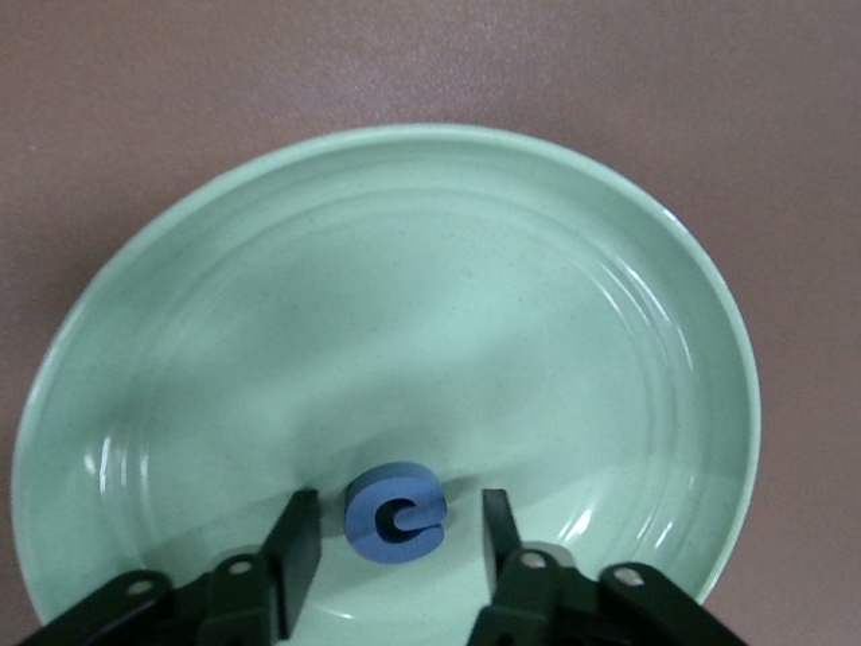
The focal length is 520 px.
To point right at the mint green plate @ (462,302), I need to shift 0.7 in right and 2.7 in up.
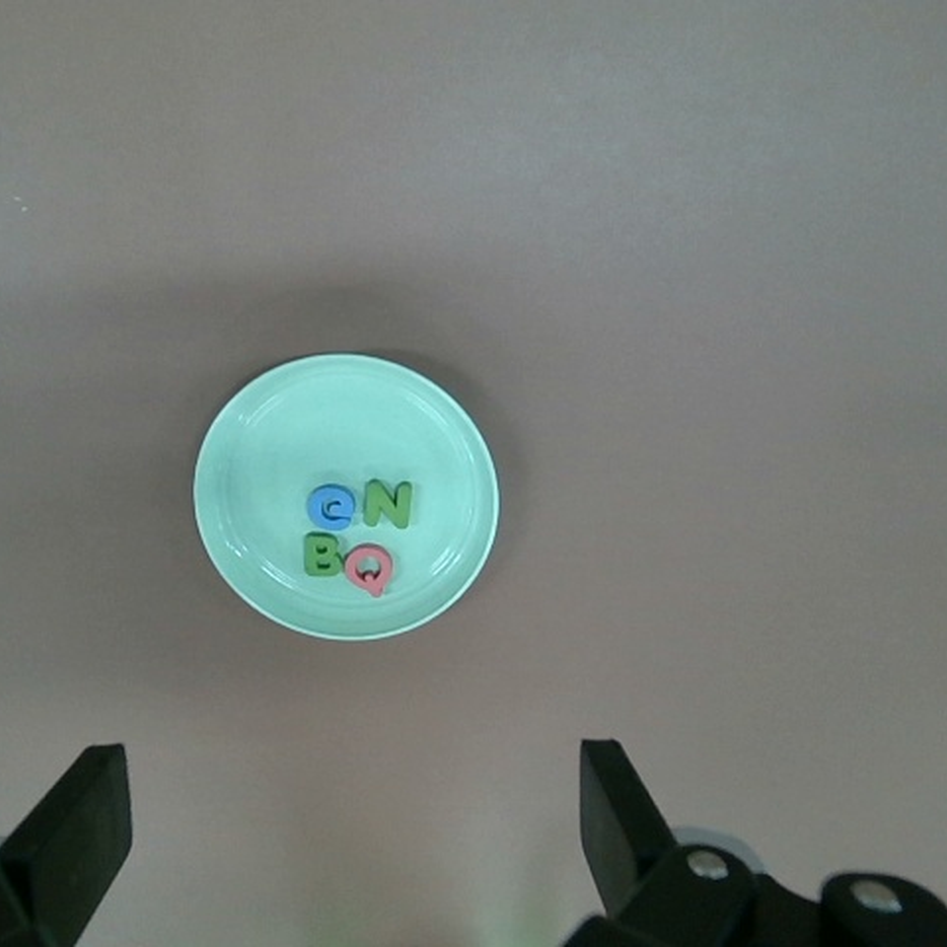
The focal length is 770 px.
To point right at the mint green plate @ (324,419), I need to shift 1.5 in left and 2.3 in up.
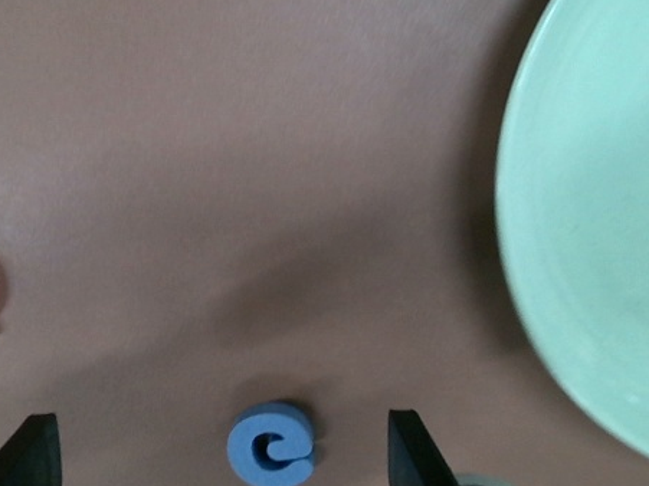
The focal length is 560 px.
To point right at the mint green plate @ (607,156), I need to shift 4.7 in right and 3.1 in up.
